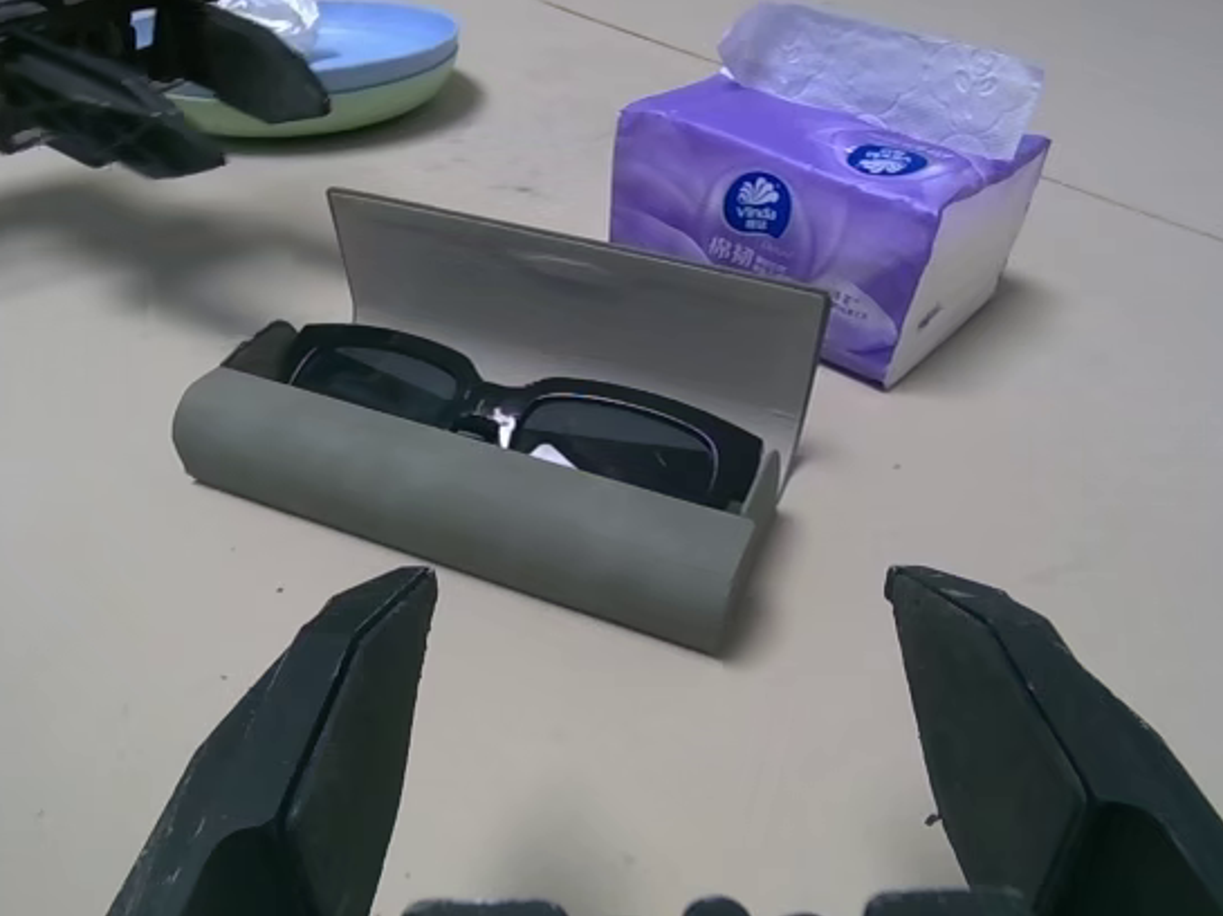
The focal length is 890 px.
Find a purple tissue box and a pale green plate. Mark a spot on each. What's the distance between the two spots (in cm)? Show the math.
Purple tissue box: pixel (741, 178), depth ~ 28.4 cm
Pale green plate: pixel (362, 108), depth ~ 43.2 cm
Offset across the image ~ 18.3 cm
Depth offset = 43.2 - 28.4 = 14.8 cm
Straight-line distance = sqrt(offset across the image**2 + depth offset**2) = sqrt(18.3**2 + 14.8**2) = 23.5 cm
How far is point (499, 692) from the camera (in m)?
0.19
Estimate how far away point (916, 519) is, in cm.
24.3
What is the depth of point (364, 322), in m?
0.29
